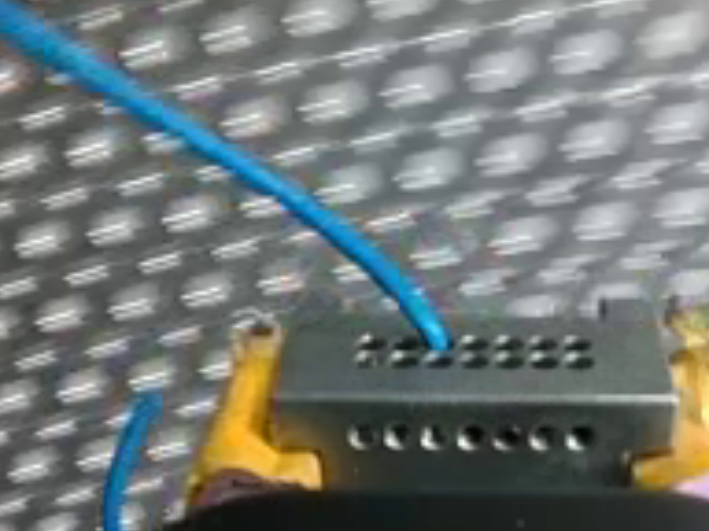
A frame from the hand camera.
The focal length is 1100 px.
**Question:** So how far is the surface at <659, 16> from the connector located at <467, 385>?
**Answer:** ~15.8 cm

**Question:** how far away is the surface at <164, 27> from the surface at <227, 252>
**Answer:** ~5.6 cm

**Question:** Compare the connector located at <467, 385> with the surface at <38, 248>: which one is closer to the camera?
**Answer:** the connector located at <467, 385>

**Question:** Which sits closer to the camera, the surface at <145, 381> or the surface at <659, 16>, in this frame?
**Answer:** the surface at <659, 16>

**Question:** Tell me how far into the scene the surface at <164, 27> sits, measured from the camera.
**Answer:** ~27.2 cm

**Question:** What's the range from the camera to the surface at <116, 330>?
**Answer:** ~29.7 cm

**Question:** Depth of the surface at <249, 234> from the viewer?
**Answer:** ~28.3 cm

